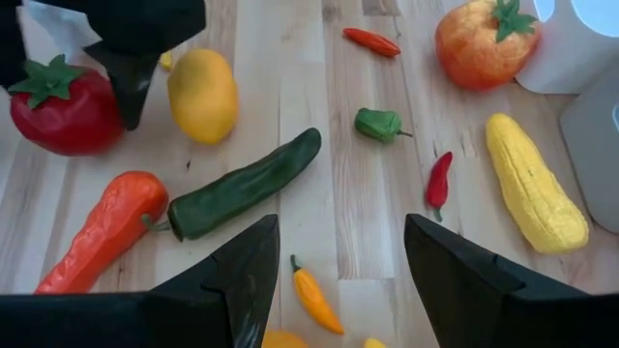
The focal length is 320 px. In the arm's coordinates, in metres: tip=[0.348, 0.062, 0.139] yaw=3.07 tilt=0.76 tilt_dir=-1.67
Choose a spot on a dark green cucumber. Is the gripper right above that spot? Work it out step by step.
Dark green cucumber: at (207, 207)
Spot straight below the gripper: (323, 272)
Gap right in the image: about -0.083 m
Gap up in the image: about 0.040 m
Image right, in the arm's axes = (cos(yaw), sin(yaw)) = (cos(3.07), sin(3.07)) = (-0.997, 0.072)
Image up, in the arm's axes = (-sin(yaw), cos(yaw)) = (-0.072, -0.997)
Move = gap right * image right + gap up * image up = -0.083 * (-0.997, 0.072) + 0.040 * (-0.072, -0.997) = (0.080, -0.046) m
New position = tip + move = (0.348, 0.062) + (0.080, -0.046) = (0.428, 0.016) m
Distance to move = sqrt(0.080^2 + (-0.046)^2) = 0.092 m
Lined up (within 0.02 m)? 0.092 >= 0.02, so no
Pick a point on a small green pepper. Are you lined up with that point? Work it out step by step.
Small green pepper: at (377, 124)
Spot straight below the gripper: (323, 272)
Gap right in the image: about 0.046 m
Gap up in the image: about 0.116 m
Image right, in the arm's axes = (cos(yaw), sin(yaw)) = (cos(3.07), sin(3.07)) = (-0.997, 0.072)
Image up, in the arm's axes = (-sin(yaw), cos(yaw)) = (-0.072, -0.997)
Move = gap right * image right + gap up * image up = 0.046 * (-0.997, 0.072) + 0.116 * (-0.072, -0.997) = (-0.054, -0.112) m
New position = tip + move = (0.348, 0.062) + (-0.054, -0.112) = (0.294, -0.050) m
Distance to move = sqrt((-0.054)^2 + (-0.112)^2) = 0.124 m
Lined up (within 0.02 m)? 0.124 >= 0.02, so no
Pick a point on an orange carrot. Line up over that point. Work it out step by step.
Orange carrot: at (377, 43)
Spot straight below the gripper: (323, 272)
Gap right in the image: about 0.055 m
Gap up in the image: about 0.211 m
Image right, in the arm's axes = (cos(yaw), sin(yaw)) = (cos(3.07), sin(3.07)) = (-0.997, 0.072)
Image up, in the arm's axes = (-sin(yaw), cos(yaw)) = (-0.072, -0.997)
Move = gap right * image right + gap up * image up = 0.055 * (-0.997, 0.072) + 0.211 * (-0.072, -0.997) = (-0.070, -0.206) m
New position = tip + move = (0.348, 0.062) + (-0.070, -0.206) = (0.278, -0.144) m
Distance to move = sqrt((-0.070)^2 + (-0.206)^2) = 0.218 m
Lined up to begin with (within 0.02 m)? 0.218 >= 0.02, so no
